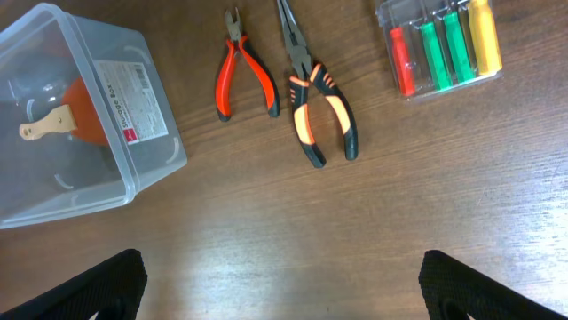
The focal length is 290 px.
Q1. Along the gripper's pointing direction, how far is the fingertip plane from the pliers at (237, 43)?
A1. 23.2 centimetres

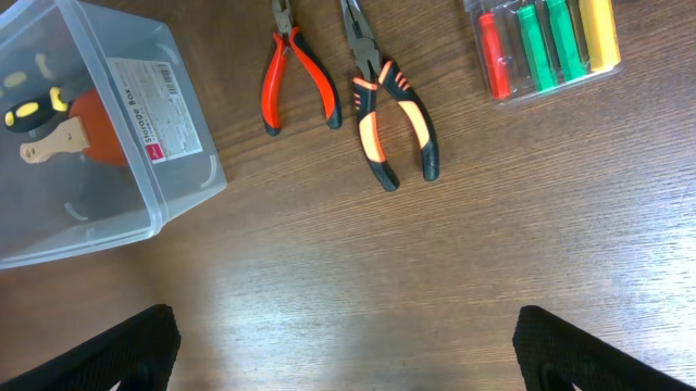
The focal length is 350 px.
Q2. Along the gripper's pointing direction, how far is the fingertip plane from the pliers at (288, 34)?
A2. 22.8 centimetres

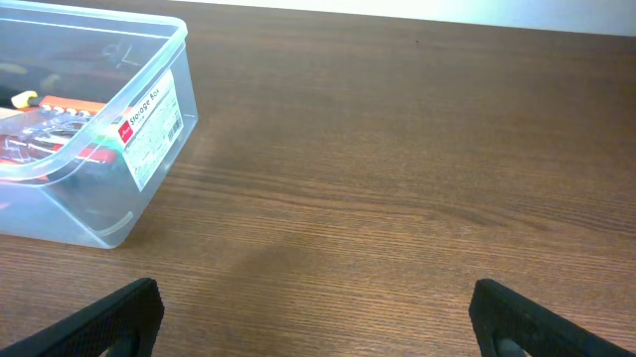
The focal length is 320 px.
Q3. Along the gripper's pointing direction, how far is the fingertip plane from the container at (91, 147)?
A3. 9.9 centimetres

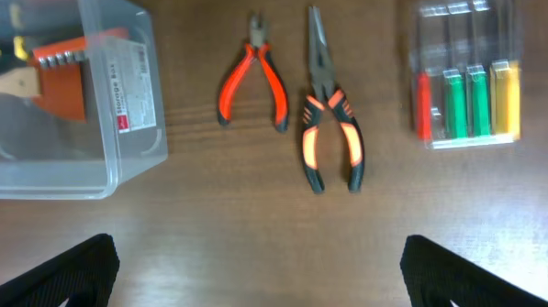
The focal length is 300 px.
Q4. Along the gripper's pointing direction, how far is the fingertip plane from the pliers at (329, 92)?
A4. 18.4 centimetres

